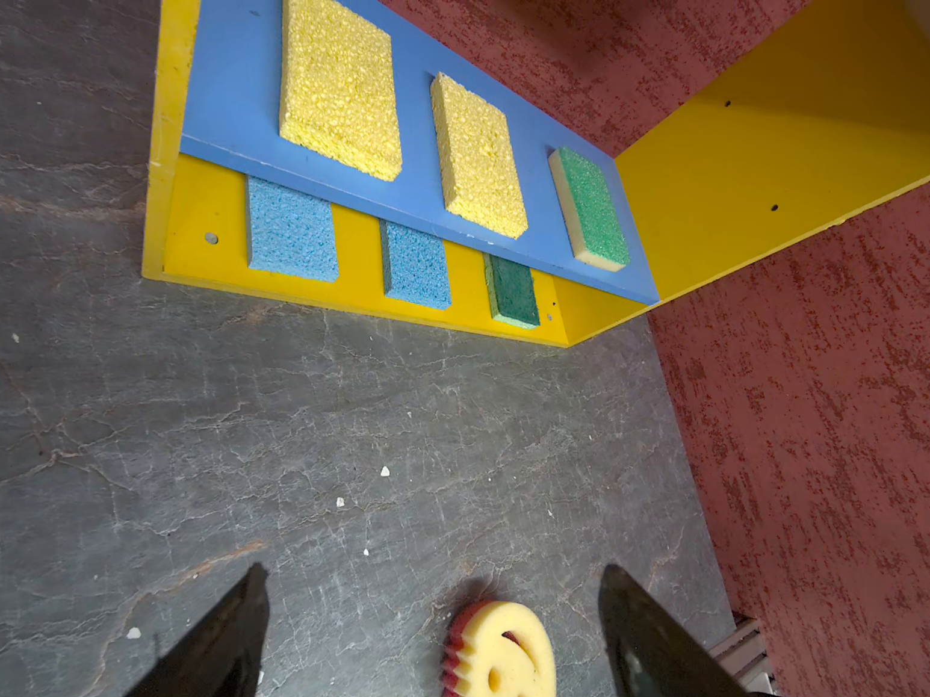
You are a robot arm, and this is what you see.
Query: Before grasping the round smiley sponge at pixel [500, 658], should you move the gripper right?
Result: Yep
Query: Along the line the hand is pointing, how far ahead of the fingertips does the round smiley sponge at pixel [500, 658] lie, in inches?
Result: 5.2 in
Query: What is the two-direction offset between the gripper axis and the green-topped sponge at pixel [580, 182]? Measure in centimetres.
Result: Right 15.5 cm, up 5.3 cm
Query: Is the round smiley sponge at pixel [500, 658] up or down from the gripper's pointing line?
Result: Down
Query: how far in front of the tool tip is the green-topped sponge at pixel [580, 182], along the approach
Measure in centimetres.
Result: 38.1 cm
